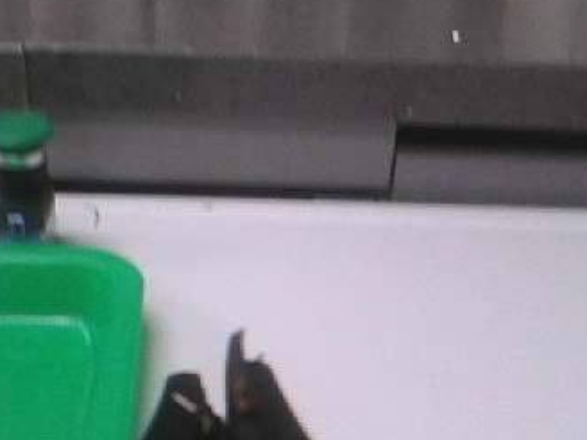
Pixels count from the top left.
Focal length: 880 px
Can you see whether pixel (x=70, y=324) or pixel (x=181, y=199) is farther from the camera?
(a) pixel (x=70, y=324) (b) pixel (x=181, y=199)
b
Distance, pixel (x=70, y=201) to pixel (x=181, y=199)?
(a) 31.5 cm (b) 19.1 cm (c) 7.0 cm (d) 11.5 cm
c
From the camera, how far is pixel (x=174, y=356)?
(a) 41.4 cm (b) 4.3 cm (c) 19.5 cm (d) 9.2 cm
a
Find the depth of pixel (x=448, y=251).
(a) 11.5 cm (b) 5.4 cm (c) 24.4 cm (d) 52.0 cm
d
